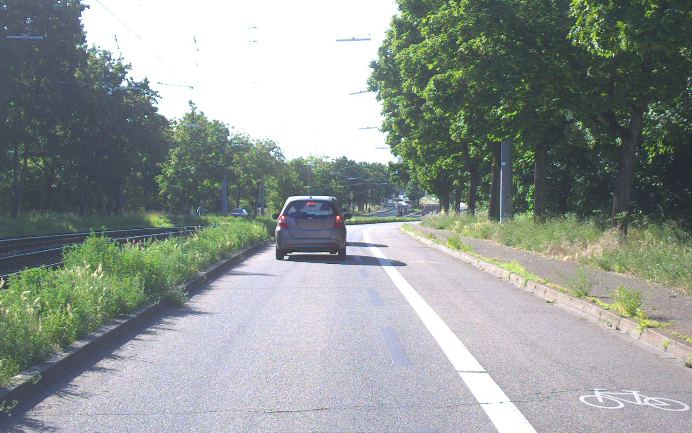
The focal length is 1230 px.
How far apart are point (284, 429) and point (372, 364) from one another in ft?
10.3

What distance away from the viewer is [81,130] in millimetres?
66772

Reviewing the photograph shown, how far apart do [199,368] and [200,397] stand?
4.72ft

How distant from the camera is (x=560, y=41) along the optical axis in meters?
27.2

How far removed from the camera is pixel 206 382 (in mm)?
9869

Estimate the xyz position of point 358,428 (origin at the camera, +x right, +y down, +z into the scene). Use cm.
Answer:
(9, 141, 810)

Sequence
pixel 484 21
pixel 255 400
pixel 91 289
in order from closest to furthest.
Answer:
pixel 255 400, pixel 91 289, pixel 484 21

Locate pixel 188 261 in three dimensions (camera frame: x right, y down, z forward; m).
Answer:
(-2.47, 0.78, 19.69)

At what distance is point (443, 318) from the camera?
49.8 feet

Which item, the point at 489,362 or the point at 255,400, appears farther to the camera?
the point at 489,362

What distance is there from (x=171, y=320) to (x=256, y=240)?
18.7 m

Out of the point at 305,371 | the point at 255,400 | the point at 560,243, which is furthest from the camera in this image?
the point at 560,243

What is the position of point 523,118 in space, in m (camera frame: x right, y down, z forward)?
(5.07, -2.62, 34.73)

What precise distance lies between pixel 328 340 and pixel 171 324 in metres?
2.46

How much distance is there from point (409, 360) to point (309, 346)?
1.35 metres

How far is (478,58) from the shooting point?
2804cm

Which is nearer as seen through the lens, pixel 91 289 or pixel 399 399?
pixel 399 399

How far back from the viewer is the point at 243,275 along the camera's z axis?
23.0m

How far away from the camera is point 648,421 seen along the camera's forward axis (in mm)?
8659

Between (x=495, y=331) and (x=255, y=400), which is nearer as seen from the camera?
(x=255, y=400)

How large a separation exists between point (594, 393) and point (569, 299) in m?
8.50

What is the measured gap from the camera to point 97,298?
13.3 m

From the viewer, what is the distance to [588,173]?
5215cm
